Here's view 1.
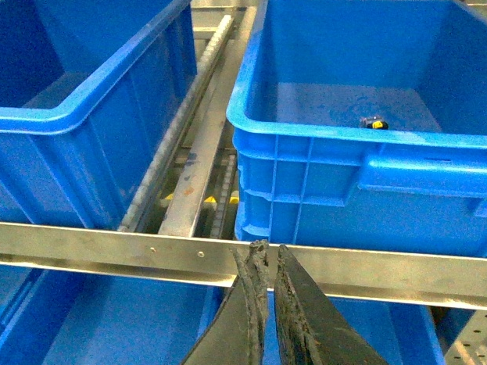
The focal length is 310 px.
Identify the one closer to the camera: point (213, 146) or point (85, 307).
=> point (213, 146)
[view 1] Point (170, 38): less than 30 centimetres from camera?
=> no
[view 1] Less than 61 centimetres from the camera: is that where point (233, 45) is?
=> no
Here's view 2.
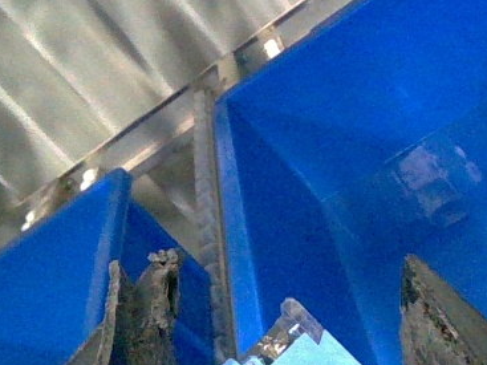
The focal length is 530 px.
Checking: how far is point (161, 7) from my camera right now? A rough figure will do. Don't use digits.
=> one hundred twelve centimetres
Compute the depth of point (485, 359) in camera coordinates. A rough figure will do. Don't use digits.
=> seven centimetres
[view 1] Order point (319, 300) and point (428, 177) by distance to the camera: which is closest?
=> point (319, 300)
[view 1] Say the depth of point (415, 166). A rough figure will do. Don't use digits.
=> twenty-three centimetres
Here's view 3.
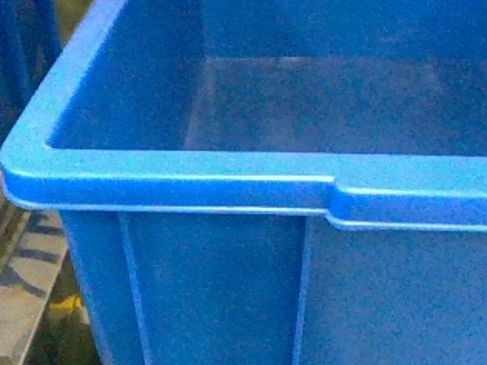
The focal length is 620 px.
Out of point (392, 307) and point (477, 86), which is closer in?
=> point (392, 307)
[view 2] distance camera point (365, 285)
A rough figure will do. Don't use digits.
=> fifty-one centimetres
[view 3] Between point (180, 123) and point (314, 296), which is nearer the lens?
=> point (314, 296)
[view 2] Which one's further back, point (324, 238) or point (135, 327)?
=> point (324, 238)
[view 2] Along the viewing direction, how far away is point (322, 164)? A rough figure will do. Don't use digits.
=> sixty-one centimetres
